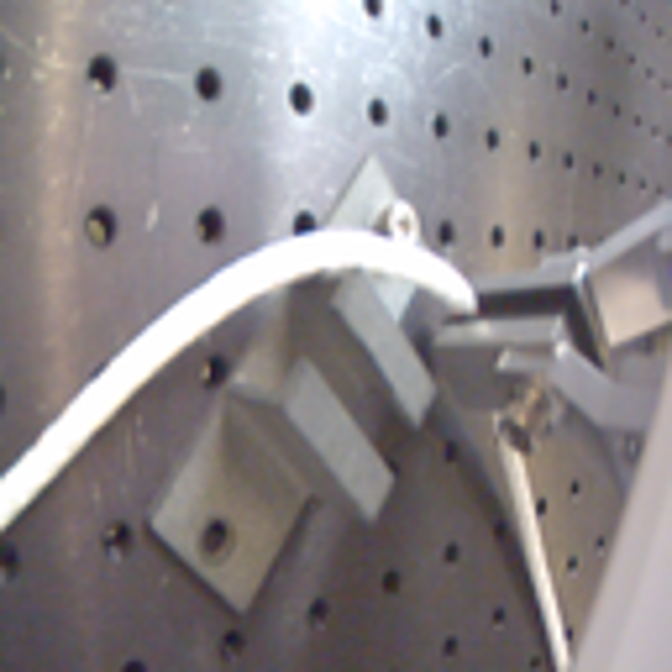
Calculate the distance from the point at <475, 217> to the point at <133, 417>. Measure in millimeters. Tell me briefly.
Around 107 mm.
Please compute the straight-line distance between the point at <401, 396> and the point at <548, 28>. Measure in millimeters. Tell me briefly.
Around 142 mm, point to point.
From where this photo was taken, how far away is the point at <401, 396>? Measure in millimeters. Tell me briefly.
It's 109 mm away.
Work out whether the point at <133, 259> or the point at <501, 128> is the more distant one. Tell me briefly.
The point at <501, 128> is more distant.
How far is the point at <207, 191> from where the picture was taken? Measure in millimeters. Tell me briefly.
Depth: 113 mm.
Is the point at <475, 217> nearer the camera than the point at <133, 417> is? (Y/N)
N.
